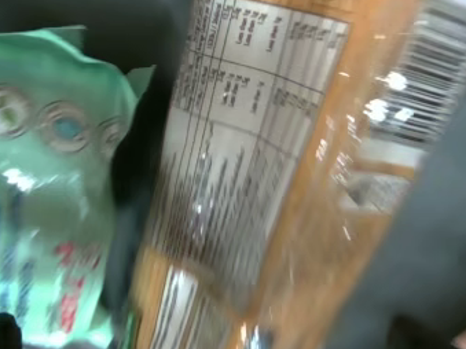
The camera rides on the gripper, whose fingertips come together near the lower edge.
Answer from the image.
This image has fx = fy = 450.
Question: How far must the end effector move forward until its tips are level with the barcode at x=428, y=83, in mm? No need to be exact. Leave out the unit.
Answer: 37

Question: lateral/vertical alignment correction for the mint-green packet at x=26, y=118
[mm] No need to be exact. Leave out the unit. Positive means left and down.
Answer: [43, -35]

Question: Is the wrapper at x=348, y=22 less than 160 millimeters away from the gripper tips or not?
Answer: yes

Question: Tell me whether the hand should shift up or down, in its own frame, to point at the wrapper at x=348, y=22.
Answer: up

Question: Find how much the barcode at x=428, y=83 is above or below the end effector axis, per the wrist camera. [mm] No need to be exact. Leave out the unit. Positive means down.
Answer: -46

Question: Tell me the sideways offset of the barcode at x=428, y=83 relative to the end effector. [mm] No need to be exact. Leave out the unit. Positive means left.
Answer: -58

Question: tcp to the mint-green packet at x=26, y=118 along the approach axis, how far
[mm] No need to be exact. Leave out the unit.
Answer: 41

